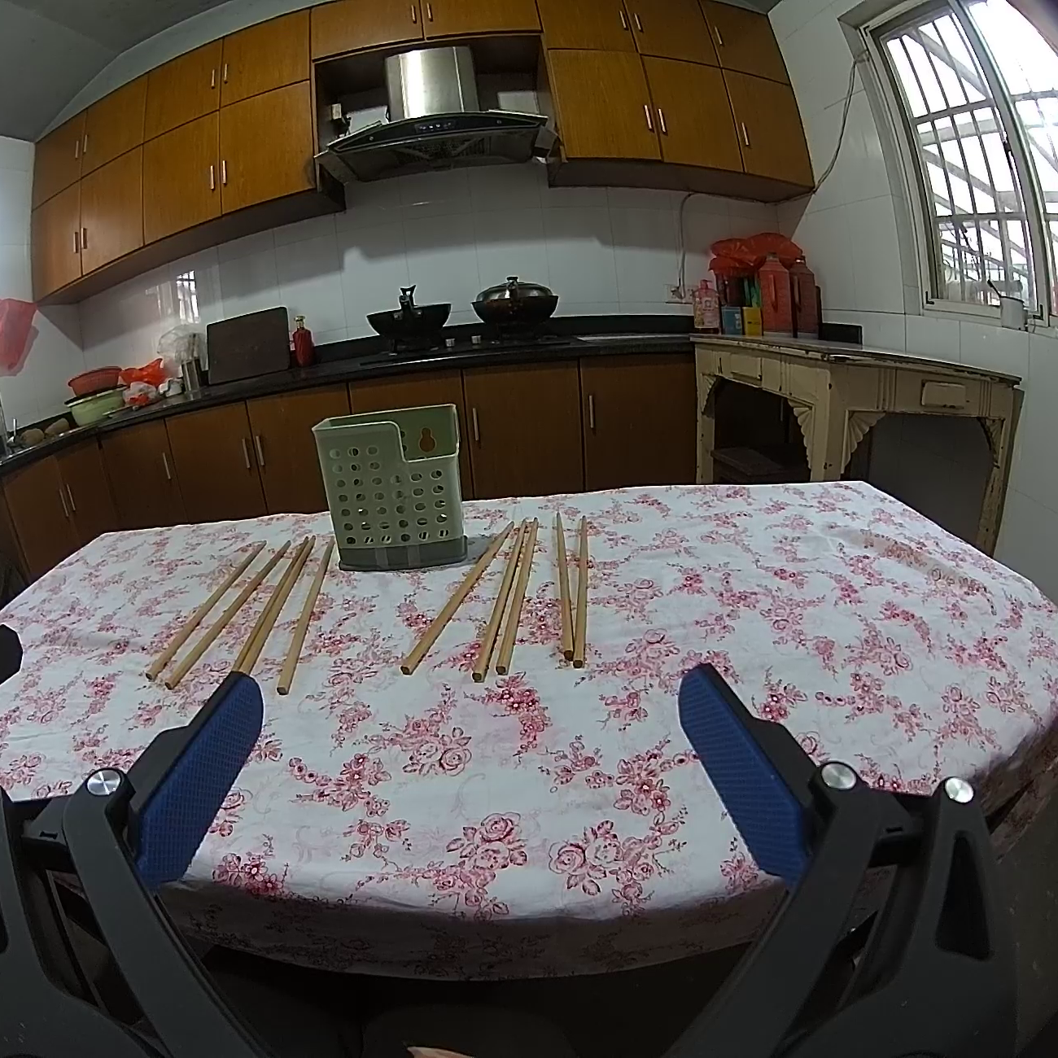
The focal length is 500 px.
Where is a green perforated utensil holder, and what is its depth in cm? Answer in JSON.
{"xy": [389, 468], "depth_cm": 45.2}
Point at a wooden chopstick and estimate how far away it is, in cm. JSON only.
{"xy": [439, 622], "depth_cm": 38.9}
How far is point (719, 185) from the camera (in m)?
1.60
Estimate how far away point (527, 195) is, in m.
1.83
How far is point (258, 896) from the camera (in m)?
0.18
